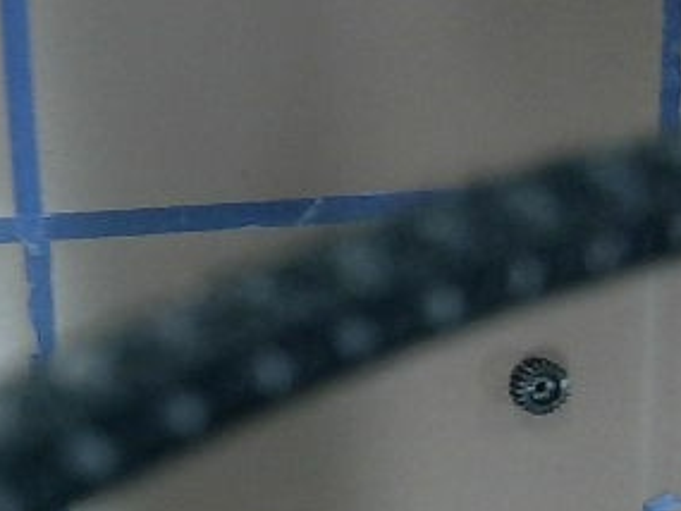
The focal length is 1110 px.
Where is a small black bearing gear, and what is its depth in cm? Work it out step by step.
Location: (541, 380)
Opposite edges: (510, 385), (569, 385)
Span in the image = 569 − 510 = 59 px
Physical span ≈ 2.3 cm
Depth = focal length × physical span / span in the image = 1110 × 2.3 / 59 = 43.3 cm
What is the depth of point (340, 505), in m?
0.439
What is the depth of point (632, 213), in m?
0.198
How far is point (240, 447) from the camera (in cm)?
43.1
